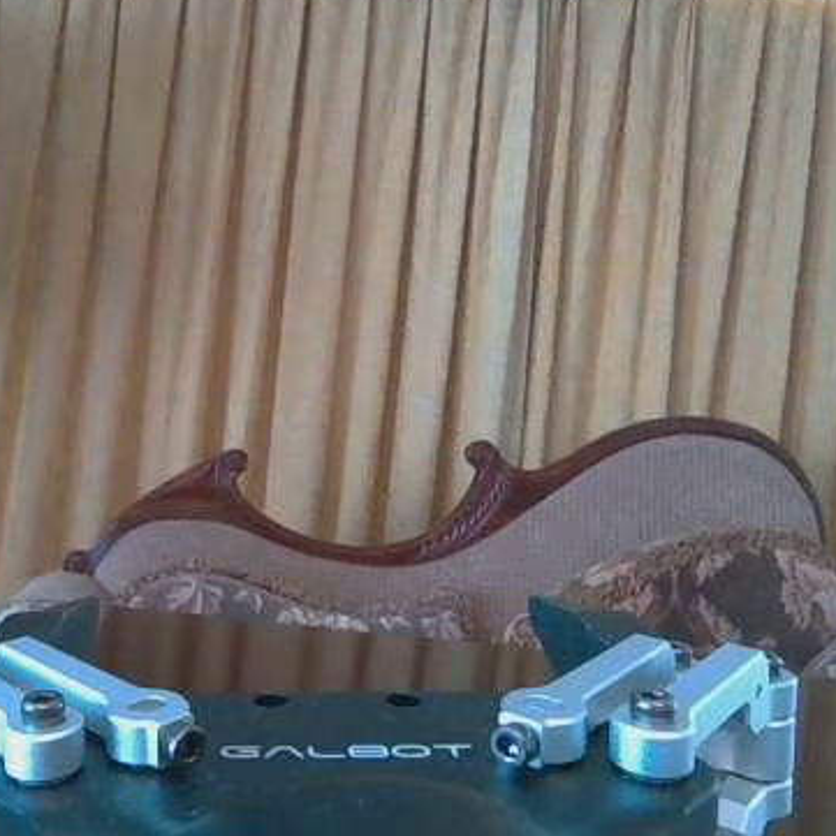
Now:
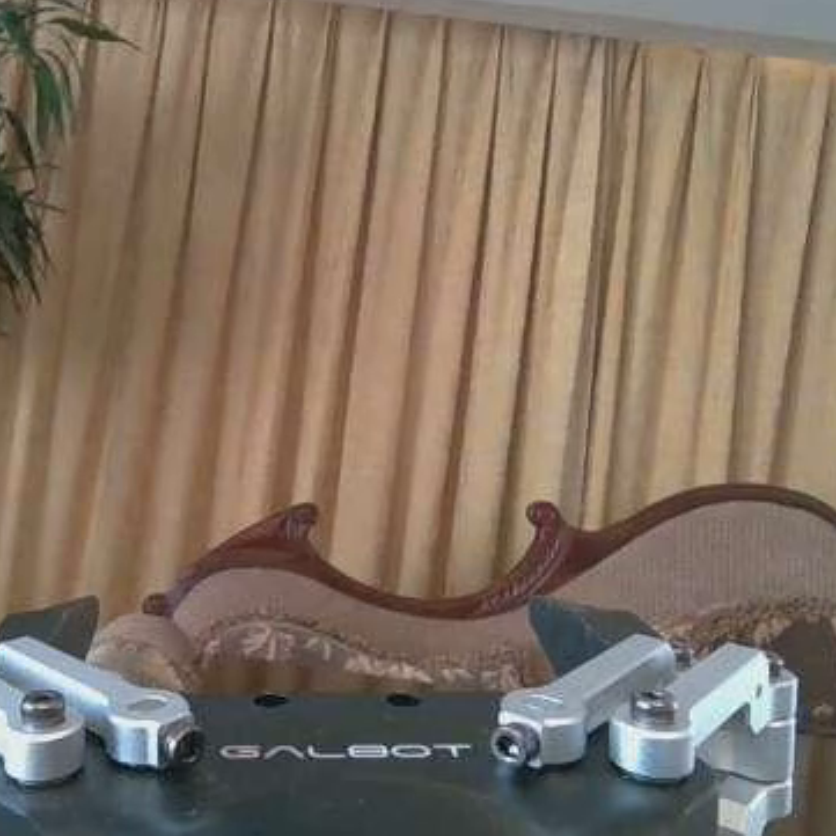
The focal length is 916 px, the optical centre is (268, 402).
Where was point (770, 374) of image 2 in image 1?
[708, 307]
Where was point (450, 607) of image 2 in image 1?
[388, 554]
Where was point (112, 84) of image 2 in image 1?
[17, 8]
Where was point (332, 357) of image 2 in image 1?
[261, 298]
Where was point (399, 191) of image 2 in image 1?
[328, 121]
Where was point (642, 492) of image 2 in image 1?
[582, 429]
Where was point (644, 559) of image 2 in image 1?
[586, 497]
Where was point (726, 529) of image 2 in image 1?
[667, 463]
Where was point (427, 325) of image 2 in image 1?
[360, 262]
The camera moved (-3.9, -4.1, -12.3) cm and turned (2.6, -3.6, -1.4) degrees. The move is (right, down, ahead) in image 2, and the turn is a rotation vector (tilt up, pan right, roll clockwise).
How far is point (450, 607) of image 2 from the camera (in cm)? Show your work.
Same point in image 1: (388, 554)
Lens distortion: small
With the camera's turn undone = (388, 554) rotated by (-2.6, 3.6, 1.4) degrees = (444, 603)
Shift in x = 444 − 450 = -6 px, too small to triangulate
Estimated depth ≈ 209.9 cm
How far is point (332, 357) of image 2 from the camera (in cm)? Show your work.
Same point in image 1: (261, 298)
Lens distortion: small
With the camera's turn undone = (261, 298) rotated by (-2.6, 3.6, 1.4) degrees = (321, 340)
Shift in y = 340 − 357 = -17 px
Pixels from centre = 340 − 402 = -62 px
Depth = (focal length × move down − pixels from centre × move ahead) ÷ shift = (916 × (-4.1) − (-62) × (-12.3)) ÷ (-17) = (-3755.6 − 762.6) ÷ (-17) = -4518.2 ÷ (-17) = 265.8 cm
